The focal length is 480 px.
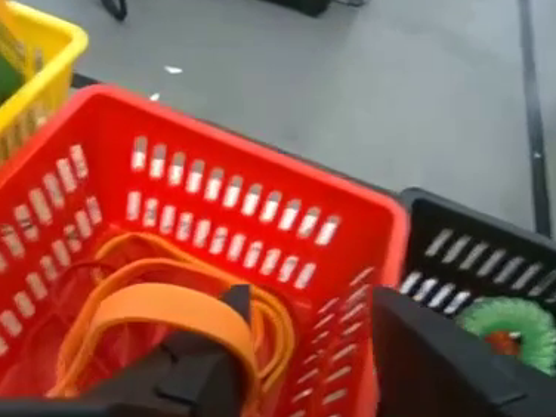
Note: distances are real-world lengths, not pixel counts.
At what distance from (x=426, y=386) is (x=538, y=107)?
7.943 feet

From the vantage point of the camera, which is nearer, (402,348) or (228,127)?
(402,348)

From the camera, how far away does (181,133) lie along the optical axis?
0.515 ft

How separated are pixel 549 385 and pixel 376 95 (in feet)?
6.431

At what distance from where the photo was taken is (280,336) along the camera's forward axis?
0.560 ft

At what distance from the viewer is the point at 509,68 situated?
230.3 centimetres

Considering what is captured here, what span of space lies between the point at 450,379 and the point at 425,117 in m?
1.967

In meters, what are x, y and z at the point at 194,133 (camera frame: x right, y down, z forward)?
(-0.027, -0.024, 0.156)

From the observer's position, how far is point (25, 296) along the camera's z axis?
150mm

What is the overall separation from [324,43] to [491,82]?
79.4cm

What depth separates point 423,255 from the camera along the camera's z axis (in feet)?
0.578

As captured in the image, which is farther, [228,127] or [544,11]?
[544,11]

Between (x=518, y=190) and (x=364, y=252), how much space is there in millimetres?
1829

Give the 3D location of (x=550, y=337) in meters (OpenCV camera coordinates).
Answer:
(0.079, 0.037, 0.136)

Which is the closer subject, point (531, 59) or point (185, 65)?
point (185, 65)

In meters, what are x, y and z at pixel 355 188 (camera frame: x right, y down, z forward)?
(0.025, -0.006, 0.154)

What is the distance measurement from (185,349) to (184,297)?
0.019 meters

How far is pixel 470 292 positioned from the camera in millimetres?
182

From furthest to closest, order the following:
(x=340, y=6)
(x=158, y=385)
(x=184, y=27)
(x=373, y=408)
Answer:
(x=340, y=6) → (x=184, y=27) → (x=373, y=408) → (x=158, y=385)

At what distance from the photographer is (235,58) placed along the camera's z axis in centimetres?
187.6

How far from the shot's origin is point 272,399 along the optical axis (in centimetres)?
16.2

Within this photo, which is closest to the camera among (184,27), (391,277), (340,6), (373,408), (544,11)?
(373,408)

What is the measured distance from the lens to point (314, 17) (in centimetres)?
218.4
